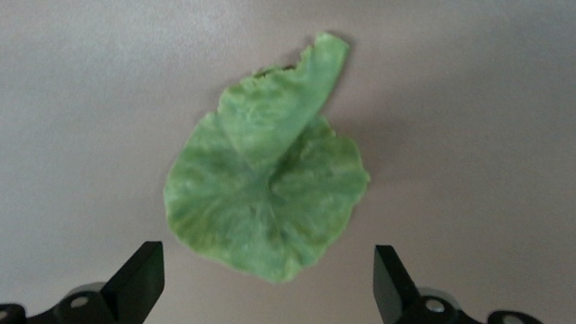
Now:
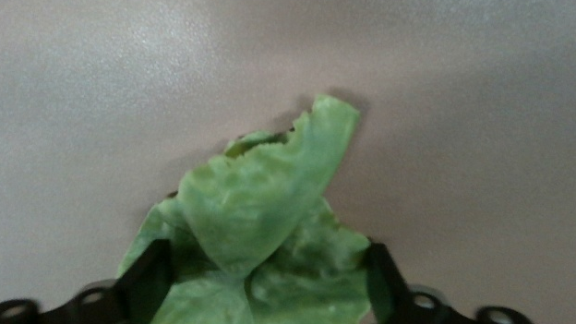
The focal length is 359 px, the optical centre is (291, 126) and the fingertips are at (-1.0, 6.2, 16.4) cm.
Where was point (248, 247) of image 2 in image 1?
[267, 146]
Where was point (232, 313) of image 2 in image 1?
[255, 205]
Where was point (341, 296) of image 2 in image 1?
[338, 191]
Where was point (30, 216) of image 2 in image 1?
[101, 133]
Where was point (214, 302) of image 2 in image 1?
[241, 197]
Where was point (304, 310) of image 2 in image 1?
[310, 200]
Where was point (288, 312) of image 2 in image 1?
[298, 202]
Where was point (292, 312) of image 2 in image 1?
[301, 202]
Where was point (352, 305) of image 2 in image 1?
[346, 196]
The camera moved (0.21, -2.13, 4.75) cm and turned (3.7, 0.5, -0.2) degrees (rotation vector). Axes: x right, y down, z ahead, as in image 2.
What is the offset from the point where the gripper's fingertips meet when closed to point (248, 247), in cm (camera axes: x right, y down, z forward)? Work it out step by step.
Same point in image 1: (267, 146)
Lens distortion: small
With the camera's turn undone = (267, 146) rotated by (-3.7, -0.5, 0.2) degrees = (264, 169)
Parallax in y = 169 - 247 = -78 px
Pixels from centre = 169 - 126 = 43 px
Depth = (focal length * move down - pixels from centre * move ahead) / parallax = (359 * (-2.13) - 43 * 4.75) / (-78) = (-764.67 - 204.25) / (-78) = -968.92 / (-78) = 12.4 cm
Right of the camera = (x - centre x) * depth / focal length = (248 - 291) * 12.4 / 359 = -1.5 cm
Down from the camera = (y - centre y) * depth / focal length = (247 - 126) * 12.4 / 359 = 4.2 cm
Offset = (right, down, depth) - fingertips = (-1.5, 4.2, 12.4) - (-1.0, 6.2, 16.4) = (-0.5, -2.0, -4.0) cm
Would closing now pinch that exact spot? no
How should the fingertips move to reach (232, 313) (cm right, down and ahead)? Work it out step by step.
Same point in image 1: (255, 205)
Lens distortion: small
With the camera's turn undone = (255, 205) rotated by (-3.7, -0.5, 0.2) degrees = (251, 230)
Parallax in y = 230 - 313 = -83 px
Pixels from centre = 230 - 126 = 104 px
Depth = (focal length * move down - pixels from centre * move ahead) / parallax = (359 * (-2.13) - 104 * 4.75) / (-83) = (-764.67 - 494) / (-83) = -1258.67 / (-83) = 15.2 cm
Right of the camera = (x - centre x) * depth / focal length = (232 - 291) * 15.2 / 359 = -2.5 cm
Down from the camera = (y - centre y) * depth / focal length = (313 - 126) * 15.2 / 359 = 7.9 cm
Offset = (right, down, depth) - fingertips = (-2.5, 7.9, 15.2) - (-1.0, 6.2, 16.4) = (-1.5, 1.7, -1.2) cm
Would closing now pinch that exact spot? maybe
